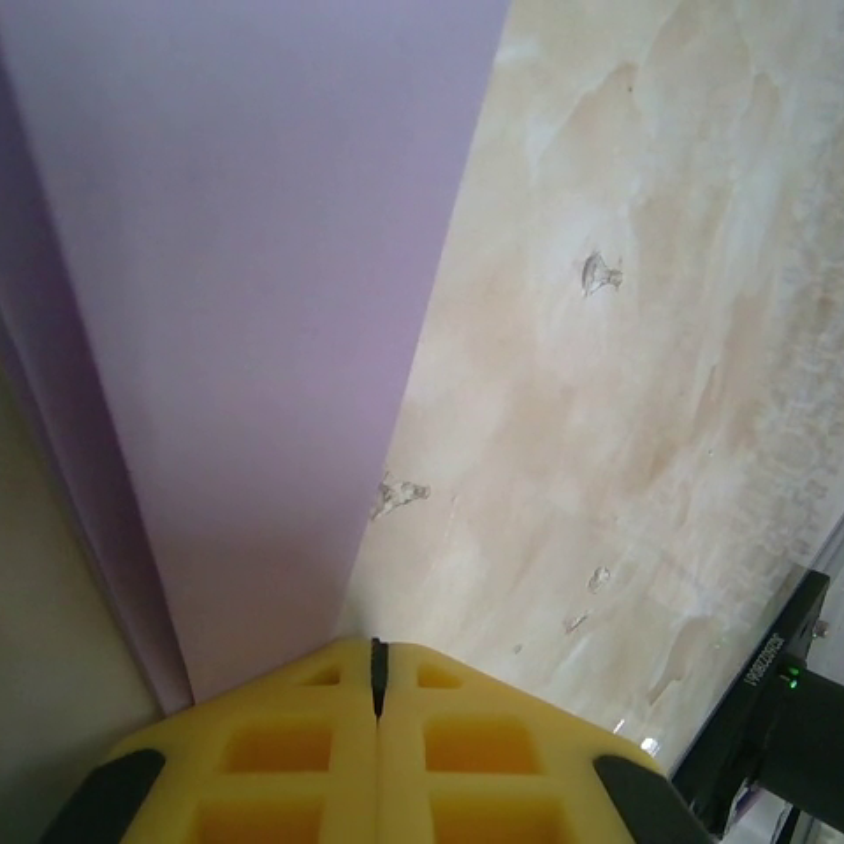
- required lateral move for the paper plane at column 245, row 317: left
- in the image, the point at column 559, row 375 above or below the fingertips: above
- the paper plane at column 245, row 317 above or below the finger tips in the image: above
